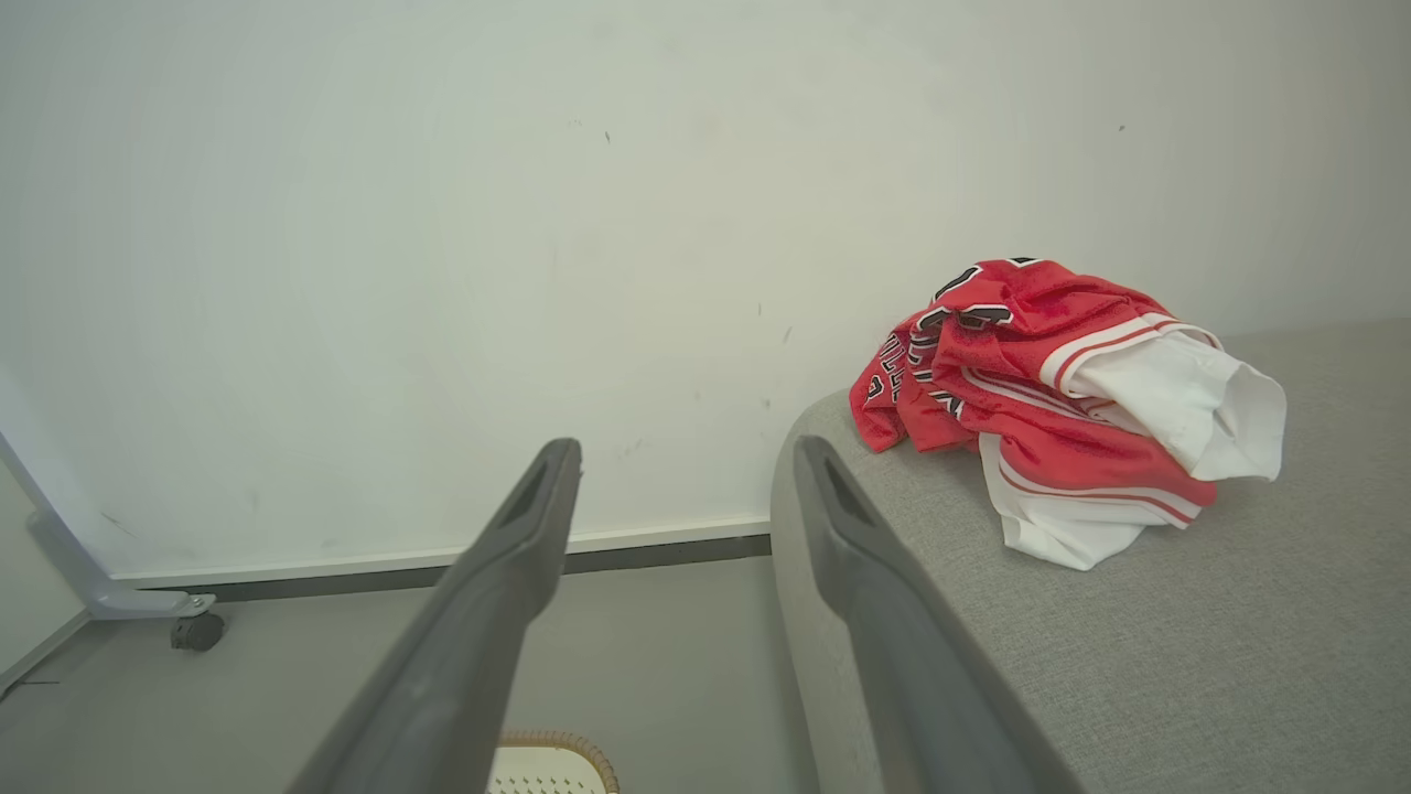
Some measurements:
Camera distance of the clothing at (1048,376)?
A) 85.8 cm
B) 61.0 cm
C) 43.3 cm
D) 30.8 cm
D)
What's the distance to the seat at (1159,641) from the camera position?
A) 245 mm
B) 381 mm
A)
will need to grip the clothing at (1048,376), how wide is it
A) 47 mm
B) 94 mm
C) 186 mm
C)
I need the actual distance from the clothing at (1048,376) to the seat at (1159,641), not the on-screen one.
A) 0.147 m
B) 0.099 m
A)
